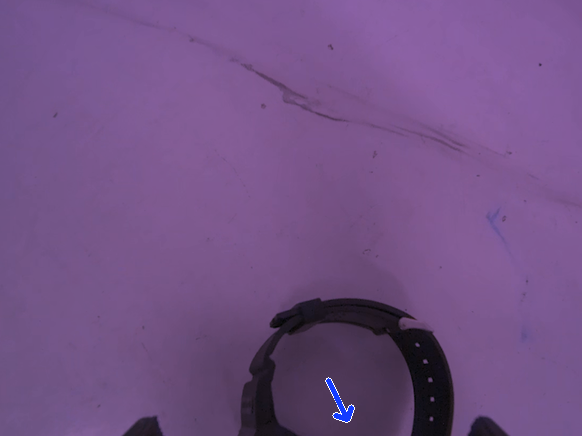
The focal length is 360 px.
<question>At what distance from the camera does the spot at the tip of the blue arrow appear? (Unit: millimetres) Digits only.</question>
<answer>142</answer>
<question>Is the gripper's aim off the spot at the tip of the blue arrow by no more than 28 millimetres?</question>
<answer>no</answer>
